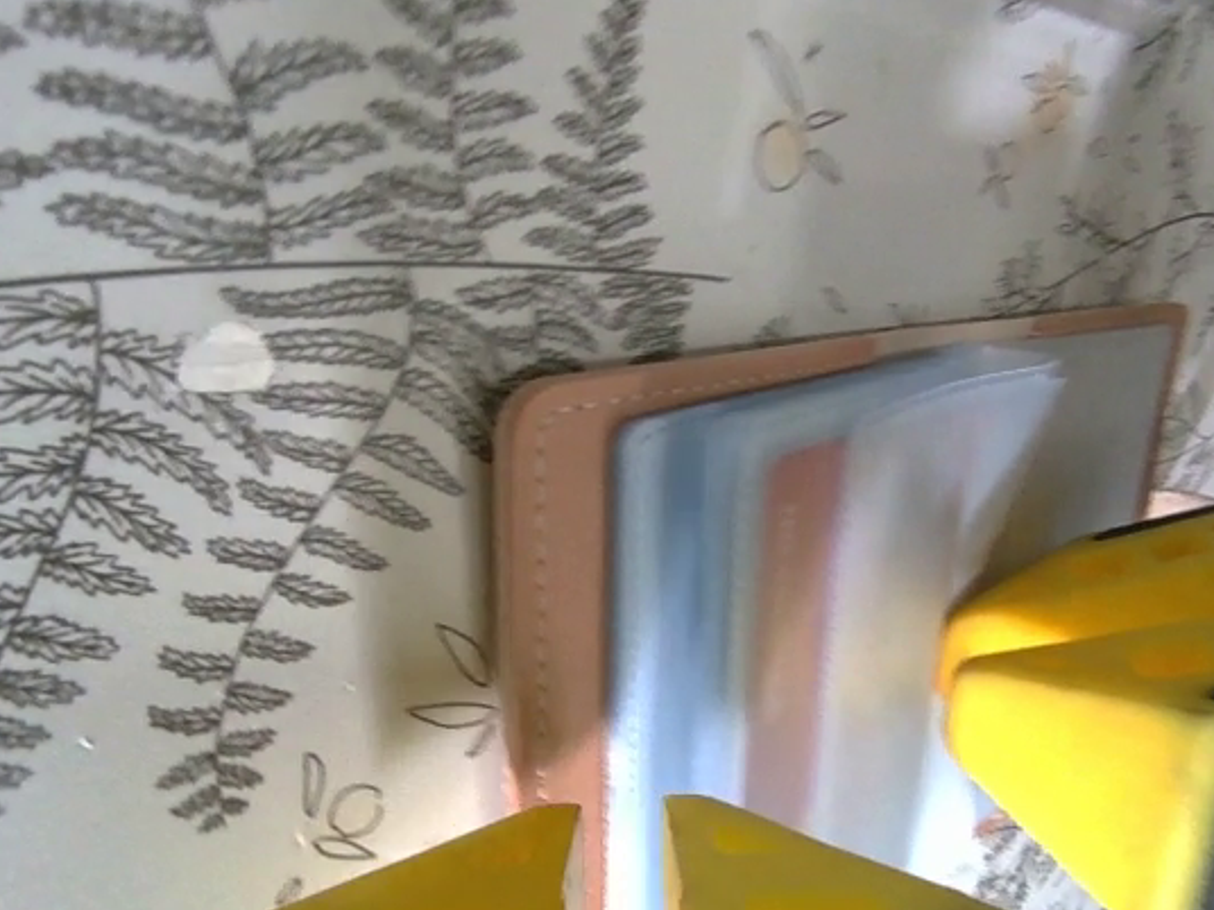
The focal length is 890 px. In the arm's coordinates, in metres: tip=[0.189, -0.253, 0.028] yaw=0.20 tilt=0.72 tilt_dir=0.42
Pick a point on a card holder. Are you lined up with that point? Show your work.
Card holder: at (546, 564)
Where the gripper would land if lowered straight down: (564, 798)
Error right in the image ≈ -0.001 m
Error up in the image ≈ 0.029 m
Image right, in the arm's axes = (cos(yaw), sin(yaw)) = (cos(0.20), sin(0.20)) = (0.980, 0.199)
Image up, in the arm's axes = (-sin(yaw), cos(yaw)) = (-0.199, 0.980)
Move = error right × image right + error up × image up = -0.001 × (0.980, 0.199) + 0.029 × (-0.199, 0.980) = (-0.007, 0.028) m
Target = tip + move = (0.189, -0.253) + (-0.007, 0.028) = (0.182, -0.225) m
Distance to move = √((-0.007)² + 0.028²) = 0.029 m
Lined up (within 0.02 m)? 0.029 ≥ 0.02, so no
